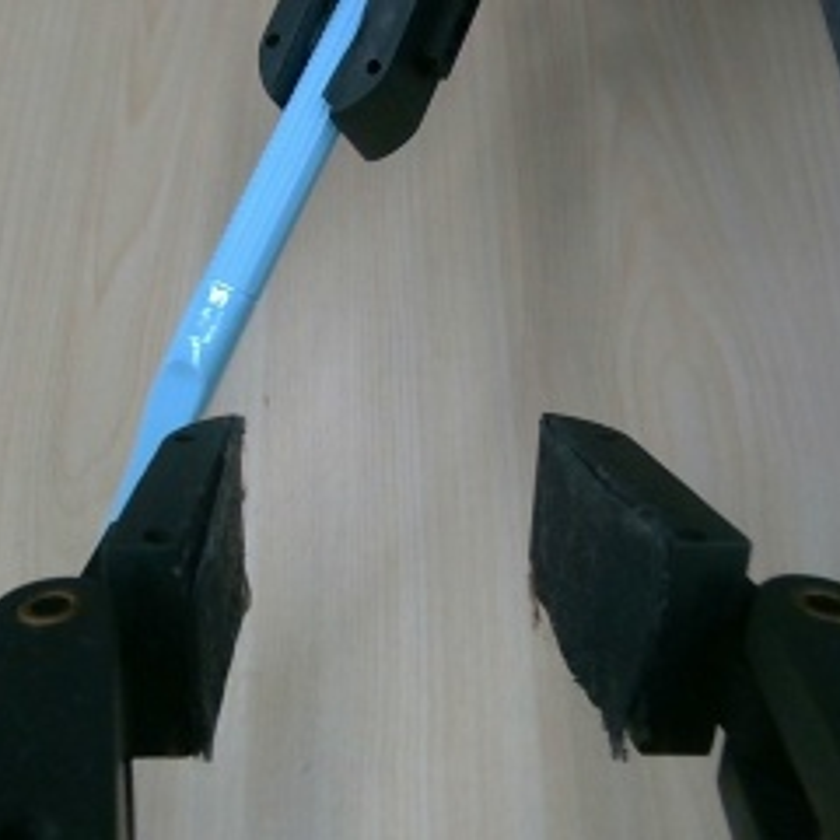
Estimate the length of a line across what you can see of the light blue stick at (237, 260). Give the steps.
True size ~ 1.1 cm
Edges: (218, 251), (269, 275)
Size in the image = sqrt((269 - 218)**2 + (275 - 251)**2) = 56 px
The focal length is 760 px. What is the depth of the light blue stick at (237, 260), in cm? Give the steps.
Distance from the camera = focal length * true size / size in the image = 760 * 1.1 / 56 = 14.9 cm
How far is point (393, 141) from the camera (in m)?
0.156
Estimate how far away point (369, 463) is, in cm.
23.5
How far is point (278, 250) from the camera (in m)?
0.151
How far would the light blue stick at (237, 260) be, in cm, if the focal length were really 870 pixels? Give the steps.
Distance from the camera = focal length * true size / size in the image = 870 * 1.1 / 56 = 17.1 cm
